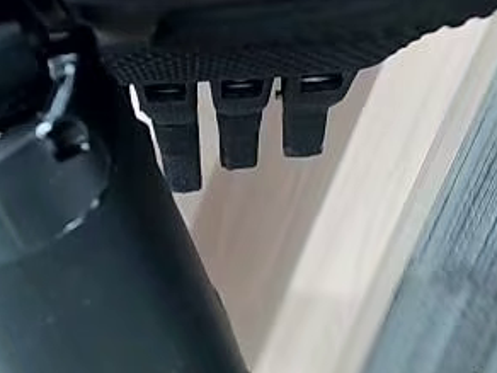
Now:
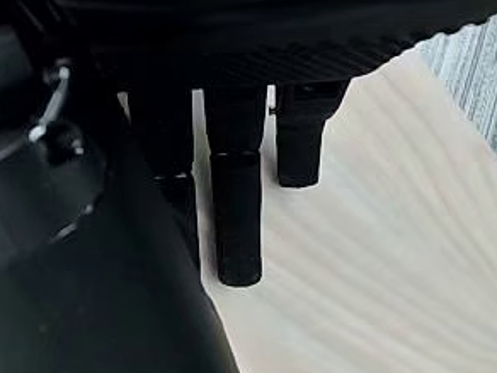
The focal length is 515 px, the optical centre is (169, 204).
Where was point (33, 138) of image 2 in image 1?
moved
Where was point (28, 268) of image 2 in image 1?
on the gripper
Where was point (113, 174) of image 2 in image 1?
on the gripper
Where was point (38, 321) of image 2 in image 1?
on the gripper
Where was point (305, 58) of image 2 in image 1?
on the gripper
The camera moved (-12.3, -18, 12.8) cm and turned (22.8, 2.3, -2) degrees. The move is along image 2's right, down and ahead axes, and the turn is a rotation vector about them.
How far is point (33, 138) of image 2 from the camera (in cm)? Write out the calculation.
Match in image 1: it moved, so can't triangulate
Estimated depth ≈ 5.8 cm
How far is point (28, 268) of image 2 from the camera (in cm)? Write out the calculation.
Match in image 1: it moves with the camera, so can't triangulate
Estimated depth ≈ 6.1 cm
